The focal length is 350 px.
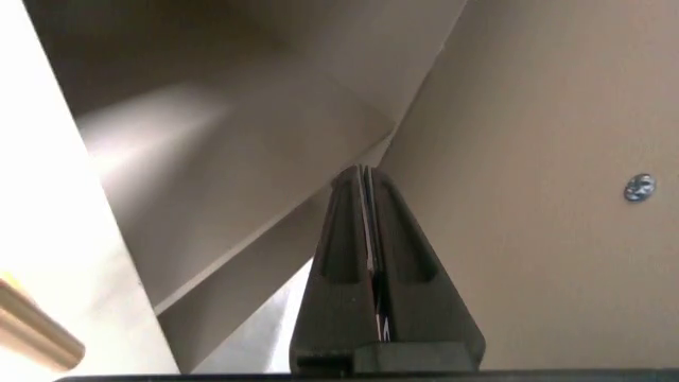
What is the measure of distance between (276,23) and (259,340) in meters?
0.553

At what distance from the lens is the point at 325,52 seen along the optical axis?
469mm

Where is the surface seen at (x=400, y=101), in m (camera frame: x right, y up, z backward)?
(0.080, 0.122, -0.449)

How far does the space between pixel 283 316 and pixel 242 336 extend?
8.8 centimetres

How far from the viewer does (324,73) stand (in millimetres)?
486

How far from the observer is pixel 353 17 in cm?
41.8

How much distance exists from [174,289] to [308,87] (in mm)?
303

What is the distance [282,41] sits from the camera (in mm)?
497

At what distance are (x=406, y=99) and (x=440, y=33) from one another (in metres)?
0.090

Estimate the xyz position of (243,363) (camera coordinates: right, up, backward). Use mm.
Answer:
(-175, -310, -633)

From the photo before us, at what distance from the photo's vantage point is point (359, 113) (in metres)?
0.463

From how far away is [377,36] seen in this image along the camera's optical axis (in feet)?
1.359

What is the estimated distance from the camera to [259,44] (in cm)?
48.4

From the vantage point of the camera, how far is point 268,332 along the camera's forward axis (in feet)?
2.212
